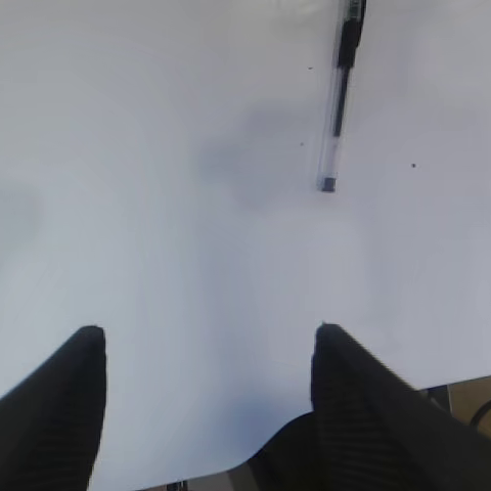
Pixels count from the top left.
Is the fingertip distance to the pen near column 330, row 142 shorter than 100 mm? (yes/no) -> No
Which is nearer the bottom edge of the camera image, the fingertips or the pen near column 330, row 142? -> The fingertips
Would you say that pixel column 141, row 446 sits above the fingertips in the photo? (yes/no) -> No
